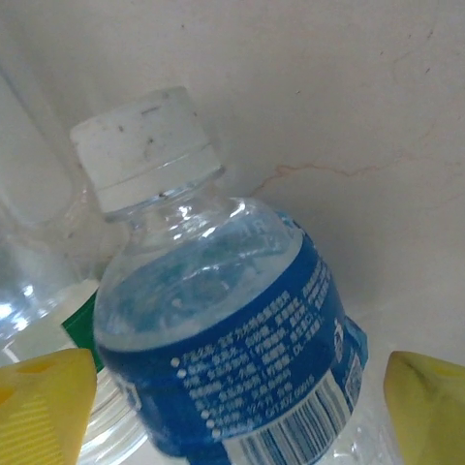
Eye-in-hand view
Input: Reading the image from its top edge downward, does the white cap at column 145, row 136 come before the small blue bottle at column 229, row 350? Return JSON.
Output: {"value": "yes"}
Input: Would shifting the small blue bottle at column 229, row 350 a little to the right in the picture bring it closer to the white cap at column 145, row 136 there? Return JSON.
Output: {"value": "no"}
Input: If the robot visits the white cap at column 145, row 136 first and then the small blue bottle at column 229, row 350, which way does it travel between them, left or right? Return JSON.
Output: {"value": "right"}
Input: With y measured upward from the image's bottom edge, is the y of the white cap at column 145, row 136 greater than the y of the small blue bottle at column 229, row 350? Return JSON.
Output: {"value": "yes"}
